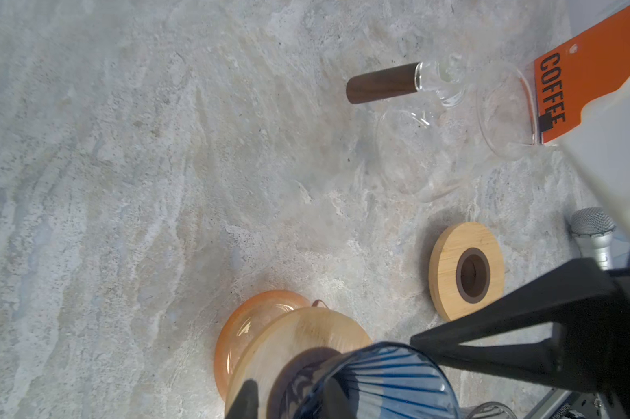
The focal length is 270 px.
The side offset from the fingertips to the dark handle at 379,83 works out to 0.079 meters right.
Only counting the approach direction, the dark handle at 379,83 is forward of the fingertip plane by 0.200 meters.
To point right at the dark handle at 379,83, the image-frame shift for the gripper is up.
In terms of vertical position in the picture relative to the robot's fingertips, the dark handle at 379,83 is further up.
